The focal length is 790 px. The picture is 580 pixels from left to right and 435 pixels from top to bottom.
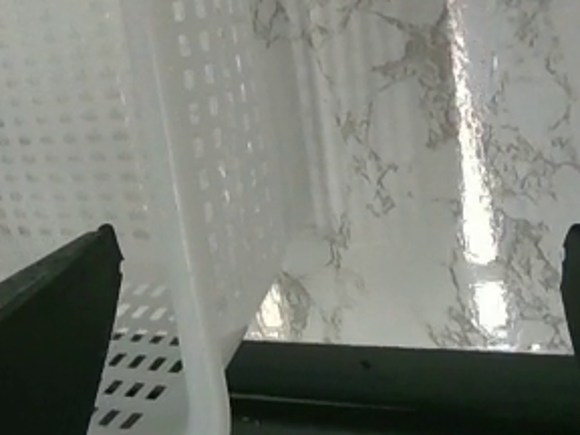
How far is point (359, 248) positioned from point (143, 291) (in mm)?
102

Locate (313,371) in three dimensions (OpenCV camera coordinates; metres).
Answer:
(0.011, 0.067, 0.354)

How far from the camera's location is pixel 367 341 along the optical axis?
33.0 centimetres

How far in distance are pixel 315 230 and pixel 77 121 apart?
130 mm

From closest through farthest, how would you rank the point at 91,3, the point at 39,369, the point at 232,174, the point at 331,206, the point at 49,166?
the point at 39,369
the point at 232,174
the point at 331,206
the point at 91,3
the point at 49,166

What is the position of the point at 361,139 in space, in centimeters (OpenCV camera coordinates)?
(2.8, -3.0, 30.2)

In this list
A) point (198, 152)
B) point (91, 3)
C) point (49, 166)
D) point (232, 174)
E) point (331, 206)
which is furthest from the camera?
point (49, 166)

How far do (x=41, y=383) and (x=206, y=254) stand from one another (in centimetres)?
11.4

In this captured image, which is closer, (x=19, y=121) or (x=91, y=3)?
(x=91, y=3)

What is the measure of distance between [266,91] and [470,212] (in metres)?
0.092

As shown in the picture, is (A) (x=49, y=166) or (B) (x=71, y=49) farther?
(A) (x=49, y=166)

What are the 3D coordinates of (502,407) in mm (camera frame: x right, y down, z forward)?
(83, 74, 309)

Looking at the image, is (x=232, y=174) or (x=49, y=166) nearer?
(x=232, y=174)

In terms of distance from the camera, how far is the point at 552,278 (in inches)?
10.98

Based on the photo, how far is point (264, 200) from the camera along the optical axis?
29.6 centimetres

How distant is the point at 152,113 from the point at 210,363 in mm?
73

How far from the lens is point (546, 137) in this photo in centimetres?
26.4

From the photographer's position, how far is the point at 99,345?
0.143 m

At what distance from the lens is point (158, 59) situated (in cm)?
21.0

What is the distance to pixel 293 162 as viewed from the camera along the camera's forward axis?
32.1cm

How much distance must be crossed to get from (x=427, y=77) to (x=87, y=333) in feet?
0.591

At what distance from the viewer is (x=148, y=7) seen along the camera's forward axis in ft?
0.677

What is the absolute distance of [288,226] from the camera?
1.080 ft
